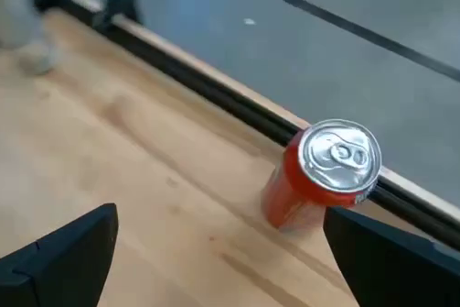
[request] How far are the gripper fingertips from the black frame rail at (204,87)?
[reply] 275 millimetres
[request] Is the red can at (323,179) on the left or right of the gripper as seen in the photo?
[reply] right
[request] Moving forward 200 millimetres along where it's aimed, does the hand stay short of the red can at (323,179)?
[reply] no
